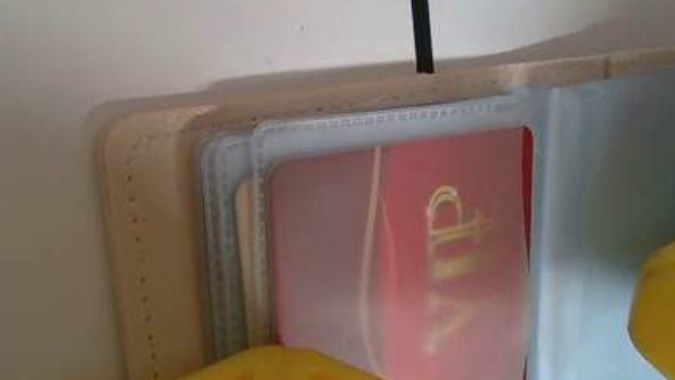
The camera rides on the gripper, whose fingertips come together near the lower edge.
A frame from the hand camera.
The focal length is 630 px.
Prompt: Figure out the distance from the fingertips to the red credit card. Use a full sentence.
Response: From the end effector fingertips to the red credit card it is 3 centimetres.

